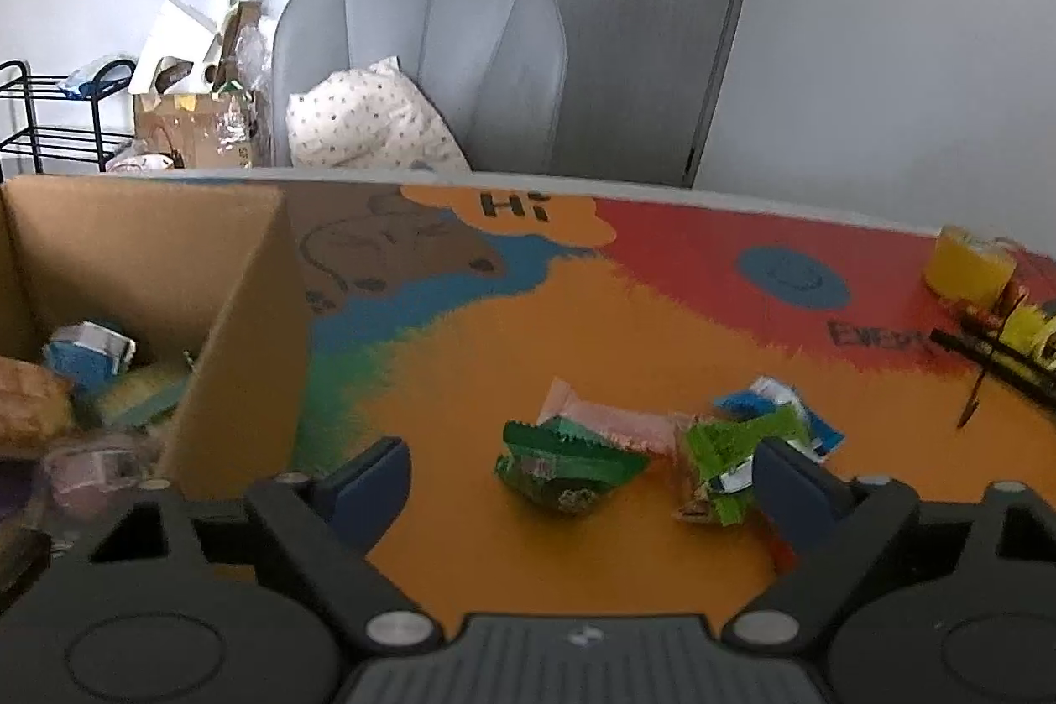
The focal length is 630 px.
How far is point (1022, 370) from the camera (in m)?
0.396
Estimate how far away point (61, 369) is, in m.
0.199
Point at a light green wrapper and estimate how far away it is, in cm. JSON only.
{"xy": [729, 458], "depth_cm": 24.8}
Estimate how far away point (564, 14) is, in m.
1.760
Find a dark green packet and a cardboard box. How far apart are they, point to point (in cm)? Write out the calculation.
Dark green packet: at (566, 471), depth ≈ 21.9 cm
Cardboard box: at (247, 324), depth ≈ 17.4 cm
Offset across the image ≈ 11.2 cm
Depth offset = 21.9 - 17.4 = 4.5 cm
Distance = √(offset across the image² + depth offset²) = √(11.2² + 4.5²) = 12.1 cm
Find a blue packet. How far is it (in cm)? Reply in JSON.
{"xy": [821, 430], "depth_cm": 28.4}
